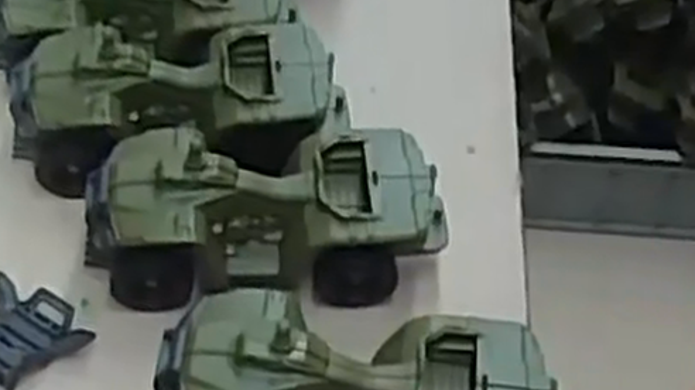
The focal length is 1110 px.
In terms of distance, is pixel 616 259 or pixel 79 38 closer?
pixel 79 38

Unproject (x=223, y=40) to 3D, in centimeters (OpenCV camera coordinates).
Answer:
(-7.4, -9.2, 66.1)

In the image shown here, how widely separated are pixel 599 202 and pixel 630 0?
27.2cm

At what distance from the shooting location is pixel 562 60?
4.614 feet

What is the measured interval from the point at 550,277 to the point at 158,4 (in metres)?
1.04

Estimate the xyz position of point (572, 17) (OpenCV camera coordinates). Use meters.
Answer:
(0.276, -0.218, 1.400)

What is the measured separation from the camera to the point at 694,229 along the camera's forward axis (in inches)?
60.96

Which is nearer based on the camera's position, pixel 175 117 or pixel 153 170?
pixel 153 170

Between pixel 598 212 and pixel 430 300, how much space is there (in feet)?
3.06

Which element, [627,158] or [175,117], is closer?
[175,117]

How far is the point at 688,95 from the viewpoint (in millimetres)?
1444

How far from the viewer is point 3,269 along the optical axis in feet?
1.99

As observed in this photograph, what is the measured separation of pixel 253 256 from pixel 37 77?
0.522ft

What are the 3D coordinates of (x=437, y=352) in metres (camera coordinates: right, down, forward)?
(0.044, 0.078, 0.551)

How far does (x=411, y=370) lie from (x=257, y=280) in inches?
4.89

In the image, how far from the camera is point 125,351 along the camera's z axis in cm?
59.1

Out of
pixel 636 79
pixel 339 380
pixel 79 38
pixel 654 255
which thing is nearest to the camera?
pixel 339 380

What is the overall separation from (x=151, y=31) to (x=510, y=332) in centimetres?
30.4

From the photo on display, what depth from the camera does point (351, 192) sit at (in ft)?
2.04

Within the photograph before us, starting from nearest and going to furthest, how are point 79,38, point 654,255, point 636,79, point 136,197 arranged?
1. point 136,197
2. point 79,38
3. point 636,79
4. point 654,255

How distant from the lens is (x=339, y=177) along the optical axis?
62.2 cm

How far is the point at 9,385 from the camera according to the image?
0.57 m

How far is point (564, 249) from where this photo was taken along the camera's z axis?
158.6 cm
